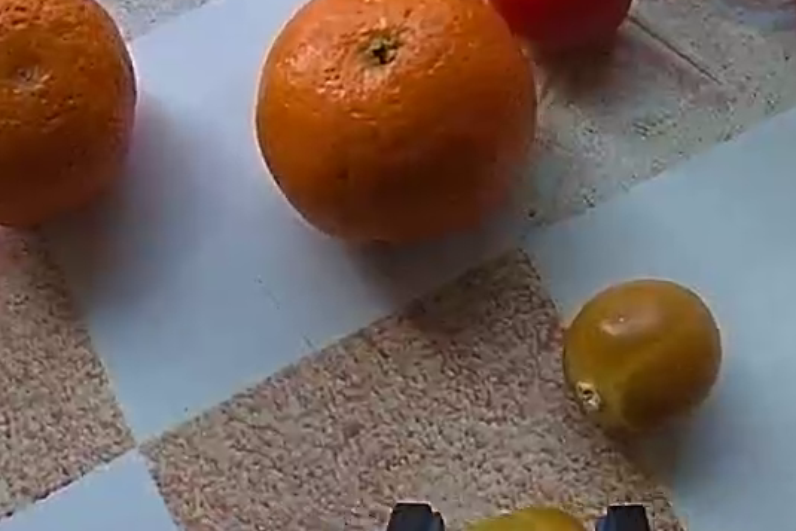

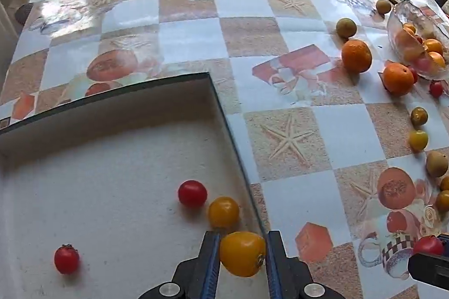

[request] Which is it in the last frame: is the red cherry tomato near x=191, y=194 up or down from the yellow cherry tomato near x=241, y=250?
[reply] up
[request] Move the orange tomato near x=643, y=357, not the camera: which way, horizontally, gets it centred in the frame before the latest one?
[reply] left
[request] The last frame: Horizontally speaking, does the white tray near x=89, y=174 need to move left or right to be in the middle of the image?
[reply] right
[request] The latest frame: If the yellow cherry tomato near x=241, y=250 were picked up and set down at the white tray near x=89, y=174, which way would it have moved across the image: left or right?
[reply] left
